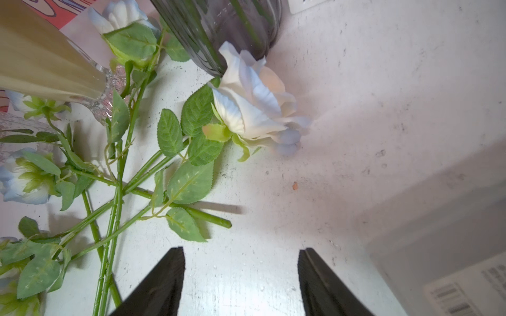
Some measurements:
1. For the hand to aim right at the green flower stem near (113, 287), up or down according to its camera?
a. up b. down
b. down
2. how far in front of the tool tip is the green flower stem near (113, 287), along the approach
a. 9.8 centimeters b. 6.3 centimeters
b. 6.3 centimeters
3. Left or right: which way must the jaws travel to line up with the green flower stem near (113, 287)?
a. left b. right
a. left
